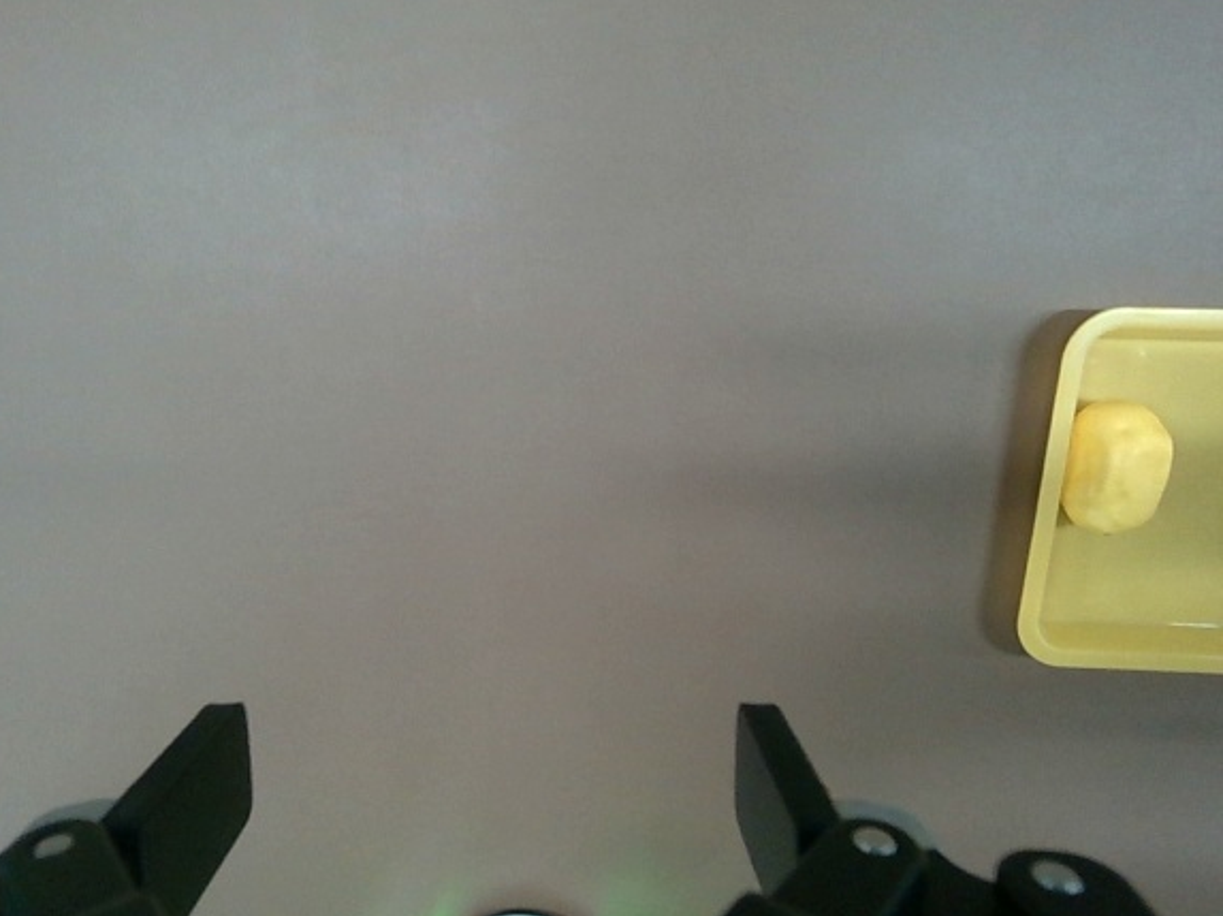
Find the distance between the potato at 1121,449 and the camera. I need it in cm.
54.2 cm

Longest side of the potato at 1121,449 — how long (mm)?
89 mm

